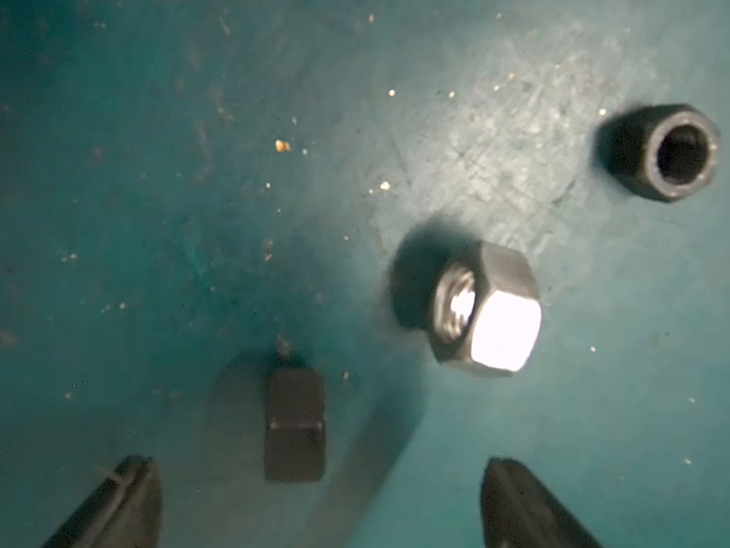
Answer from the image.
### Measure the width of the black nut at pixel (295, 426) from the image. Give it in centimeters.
approximately 1.2 centimeters

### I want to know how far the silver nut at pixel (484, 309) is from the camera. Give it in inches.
approximately 3.5 inches

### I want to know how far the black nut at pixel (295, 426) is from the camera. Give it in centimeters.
approximately 9.4 centimeters

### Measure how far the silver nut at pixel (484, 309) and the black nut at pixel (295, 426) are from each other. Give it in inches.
approximately 1.7 inches

